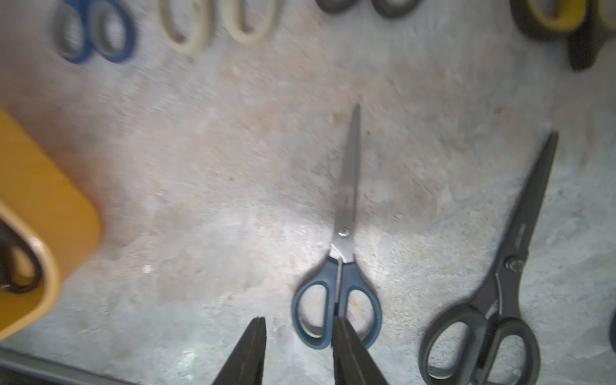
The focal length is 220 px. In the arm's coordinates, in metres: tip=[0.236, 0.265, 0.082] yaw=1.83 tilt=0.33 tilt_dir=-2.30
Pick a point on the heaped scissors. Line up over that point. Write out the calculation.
Heaped scissors: pixel (338, 286)
Going straight down, the gripper lands at: (319, 253)
Error right in the image ≈ 0.015 m
Error up in the image ≈ -0.021 m
Image right, in the arm's axes = (cos(yaw), sin(yaw)) = (cos(1.83), sin(1.83)) = (-0.256, 0.967)
Image up, in the arm's axes = (-sin(yaw), cos(yaw)) = (-0.967, -0.256)
Move = error right × image right + error up × image up = 0.015 × (-0.256, 0.967) + (-0.021) × (-0.967, -0.256) = (0.016, 0.020) m
New position = tip + move = (0.236, 0.265) + (0.016, 0.020) = (0.252, 0.285) m
Length of the move = √(0.016² + 0.020²) = 0.026 m
Lined up before the move (within 0.02 m)? 0.026 ≥ 0.02, so no
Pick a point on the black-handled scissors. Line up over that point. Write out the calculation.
Black-handled scissors: pixel (499, 289)
Going straight down, the gripper lands at: (319, 253)
Error right in the image ≈ 0.119 m
Error up in the image ≈ -0.012 m
Image right, in the arm's axes = (cos(yaw), sin(yaw)) = (cos(1.83), sin(1.83)) = (-0.256, 0.967)
Image up, in the arm's axes = (-sin(yaw), cos(yaw)) = (-0.967, -0.256)
Move = error right × image right + error up × image up = 0.119 × (-0.256, 0.967) + (-0.012) × (-0.967, -0.256) = (-0.019, 0.118) m
New position = tip + move = (0.236, 0.265) + (-0.019, 0.118) = (0.217, 0.383) m
Length of the move = √((-0.019)² + 0.118²) = 0.120 m
Lined up before the move (within 0.02 m)? 0.120 ≥ 0.02, so no
